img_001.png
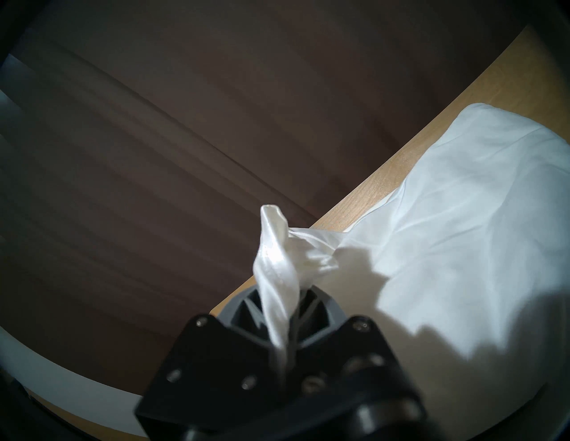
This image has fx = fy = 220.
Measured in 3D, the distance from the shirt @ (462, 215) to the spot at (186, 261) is 119.8 centimetres.
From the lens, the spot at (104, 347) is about 139.3 centimetres away.
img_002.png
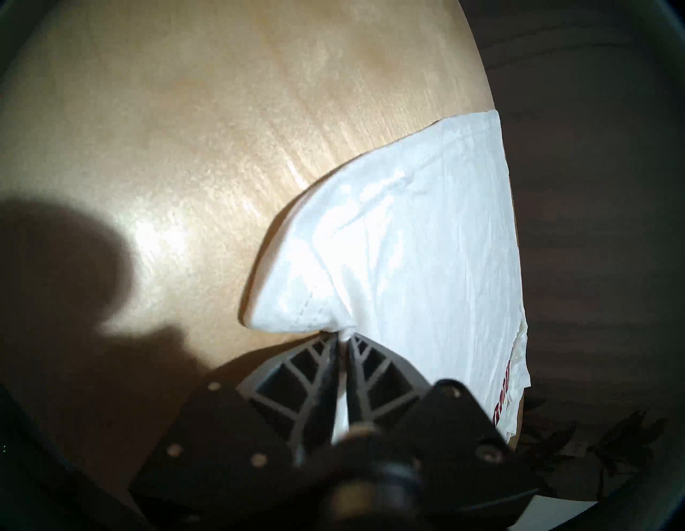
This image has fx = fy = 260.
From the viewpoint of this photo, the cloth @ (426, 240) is 18.4 centimetres away.
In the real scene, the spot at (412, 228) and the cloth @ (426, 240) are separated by 2.3 centimetres, point to point.
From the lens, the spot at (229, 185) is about 8.5 centimetres away.
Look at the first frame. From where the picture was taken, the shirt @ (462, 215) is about 16.0 centimetres away.
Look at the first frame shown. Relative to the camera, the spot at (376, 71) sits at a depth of 62.8 centimetres.
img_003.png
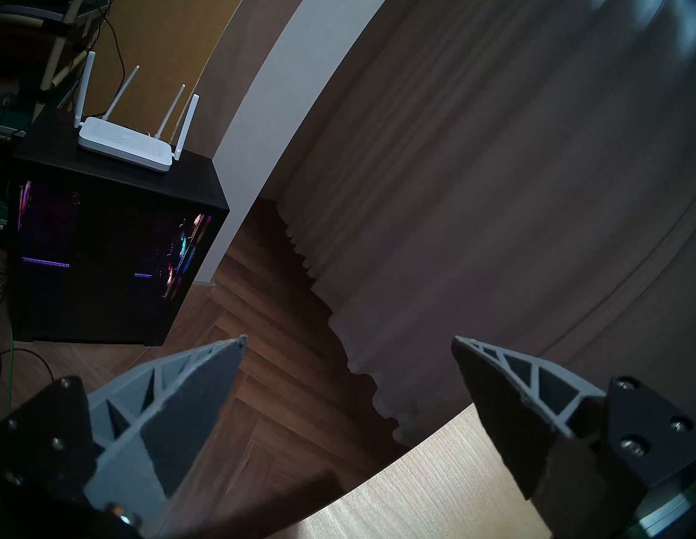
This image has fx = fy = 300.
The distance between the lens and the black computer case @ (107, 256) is 60.1 centimetres.
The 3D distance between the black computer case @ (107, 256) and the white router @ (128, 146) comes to 24.8 centimetres.
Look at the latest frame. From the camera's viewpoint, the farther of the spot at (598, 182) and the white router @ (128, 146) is the spot at (598, 182).
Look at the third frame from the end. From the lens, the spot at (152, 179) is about 83.5 centimetres away.
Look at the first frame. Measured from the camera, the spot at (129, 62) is 56.5 centimetres away.
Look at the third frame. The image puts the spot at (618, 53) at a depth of 80.0 centimetres.
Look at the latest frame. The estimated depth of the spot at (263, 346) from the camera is 120.5 centimetres.
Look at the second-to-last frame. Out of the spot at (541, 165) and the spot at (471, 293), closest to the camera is the spot at (471, 293).
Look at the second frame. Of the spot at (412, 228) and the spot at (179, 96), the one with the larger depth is the spot at (412, 228).
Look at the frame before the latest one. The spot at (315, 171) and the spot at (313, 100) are 3.3 centimetres apart.
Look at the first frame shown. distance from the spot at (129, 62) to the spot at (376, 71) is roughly 78.8 centimetres
